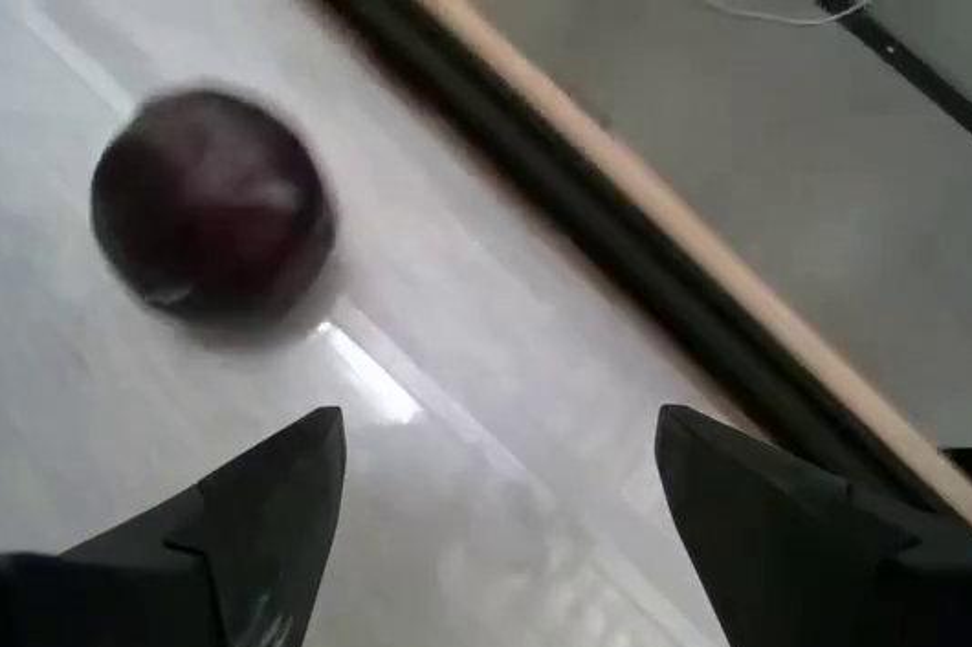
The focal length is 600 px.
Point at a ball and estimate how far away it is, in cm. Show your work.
Position in the image: (209, 184)
Edges: (137, 296), (288, 128)
Apparent size = √((288 − 137)² + (296 − 128)²) = 226 px
Physical size ≈ 6.7 cm
Depth = focal length × physical size ÷ apparent size = 600 × 6.7 ÷ 226 = 17.8 cm
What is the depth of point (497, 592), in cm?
20.3
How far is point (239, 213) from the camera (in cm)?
16.6
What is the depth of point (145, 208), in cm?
16.3
